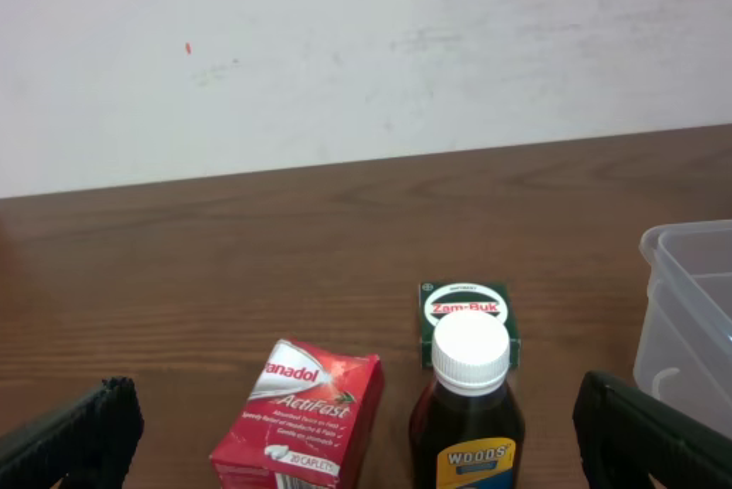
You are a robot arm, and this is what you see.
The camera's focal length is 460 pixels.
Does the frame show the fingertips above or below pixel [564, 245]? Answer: In the frame, the fingertips are below pixel [564, 245].
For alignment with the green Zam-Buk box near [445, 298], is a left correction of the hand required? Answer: No.
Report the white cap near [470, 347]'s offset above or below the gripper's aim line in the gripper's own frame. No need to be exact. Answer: Shift 0.04 m down.
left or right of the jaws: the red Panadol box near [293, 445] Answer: Left, as far as I can tell.
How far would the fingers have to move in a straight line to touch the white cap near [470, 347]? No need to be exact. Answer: 0.10 m in a straight line.
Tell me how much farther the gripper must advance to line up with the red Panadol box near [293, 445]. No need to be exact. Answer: Around 0.09 m to go.
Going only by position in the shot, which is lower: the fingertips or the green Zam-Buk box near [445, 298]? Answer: In the shot, the fingertips appear lower than the green Zam-Buk box near [445, 298].
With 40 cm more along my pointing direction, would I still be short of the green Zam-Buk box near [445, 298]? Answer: No.
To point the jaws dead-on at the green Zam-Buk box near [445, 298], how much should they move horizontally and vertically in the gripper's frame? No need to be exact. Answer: Go 0.07 m right and 0.11 m down.
